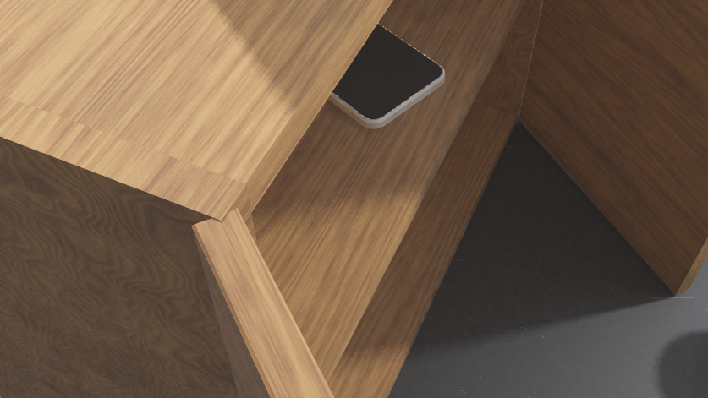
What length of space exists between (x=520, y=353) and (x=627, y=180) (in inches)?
6.46

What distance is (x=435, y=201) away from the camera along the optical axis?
0.721 metres

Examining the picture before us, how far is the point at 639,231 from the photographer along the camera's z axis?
0.685m

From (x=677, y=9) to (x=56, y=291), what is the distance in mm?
426

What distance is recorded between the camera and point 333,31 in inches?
11.26

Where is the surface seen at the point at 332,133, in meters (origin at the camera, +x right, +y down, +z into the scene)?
(-0.013, -0.040, 0.514)

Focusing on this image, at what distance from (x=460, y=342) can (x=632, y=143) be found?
0.667 feet

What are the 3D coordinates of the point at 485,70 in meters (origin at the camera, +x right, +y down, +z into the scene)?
(0.086, -0.084, 0.552)

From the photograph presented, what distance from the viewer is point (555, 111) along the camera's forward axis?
0.731m

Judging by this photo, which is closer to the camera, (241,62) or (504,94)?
(241,62)

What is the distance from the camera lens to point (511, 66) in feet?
2.430

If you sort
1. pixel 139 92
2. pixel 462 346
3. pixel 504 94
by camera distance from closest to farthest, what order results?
pixel 139 92 < pixel 462 346 < pixel 504 94

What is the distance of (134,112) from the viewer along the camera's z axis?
26.4 cm

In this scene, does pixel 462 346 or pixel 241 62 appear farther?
pixel 462 346

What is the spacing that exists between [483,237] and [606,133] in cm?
13.1

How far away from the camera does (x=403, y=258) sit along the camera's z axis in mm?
685

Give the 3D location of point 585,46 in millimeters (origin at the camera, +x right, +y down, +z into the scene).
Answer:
(181, -119, 656)

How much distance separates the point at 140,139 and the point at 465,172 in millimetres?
510

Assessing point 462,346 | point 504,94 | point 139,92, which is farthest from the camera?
point 504,94

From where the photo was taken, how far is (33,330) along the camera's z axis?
0.395m

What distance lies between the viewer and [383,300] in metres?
0.660

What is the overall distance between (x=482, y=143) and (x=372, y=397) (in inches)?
10.54
